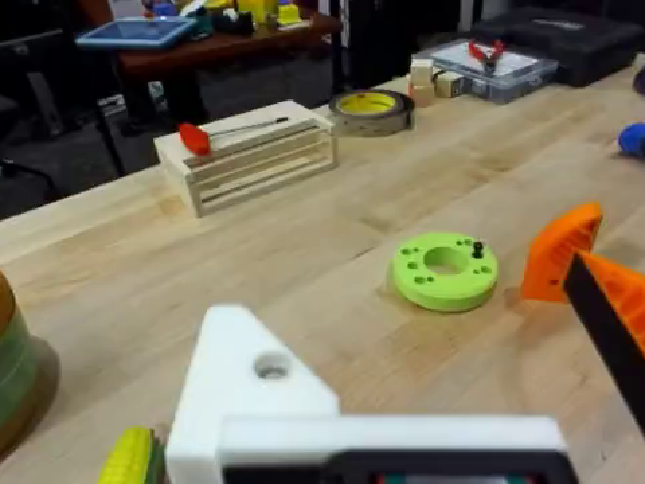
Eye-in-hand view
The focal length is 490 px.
how far away is the spot at 148,157 from the spot at 10,222
(in centimeters) Round it. 217 cm
How far away does the spot at 66,304 sit from the point where this was shot? (in centimeters) Round it. 44 cm
Is the distance from the camera to the spot at 348,222 greater than the distance to the spot at 83,113? Answer yes or no. no
Is the camera more than 100 cm away from the spot at 174,30? Answer yes or no. yes
Report the depth value at the spot at 148,157. (in centimeters) Round it. 261 cm
Given 20 cm, is the spot at 10,222 nearer the camera than that? Answer yes or no. no
